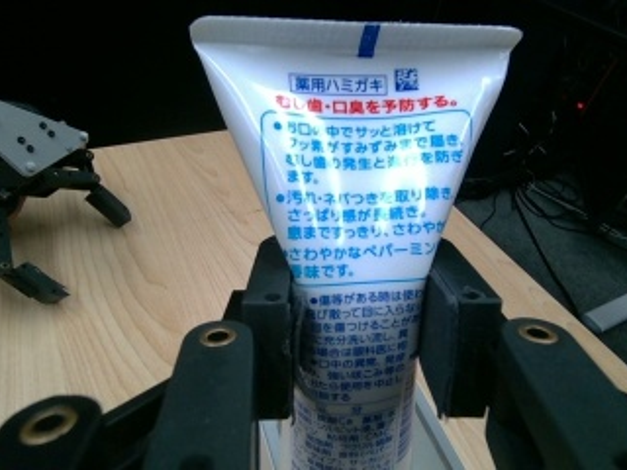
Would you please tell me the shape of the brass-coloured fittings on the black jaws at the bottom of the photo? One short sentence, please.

They are round, like rings.

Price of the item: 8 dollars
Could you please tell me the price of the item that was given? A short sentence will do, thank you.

The price given is 8 dollars.

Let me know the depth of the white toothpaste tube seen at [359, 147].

7.9 cm

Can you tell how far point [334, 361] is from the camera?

8.6 cm

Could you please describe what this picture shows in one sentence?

A black gripper holds a white tube with blue and red Japanese text above a light wooden table, with another robotic gripper at the left and cables on the dark floor at the right.

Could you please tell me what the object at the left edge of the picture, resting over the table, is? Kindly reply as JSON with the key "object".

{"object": "robotic gripper"}

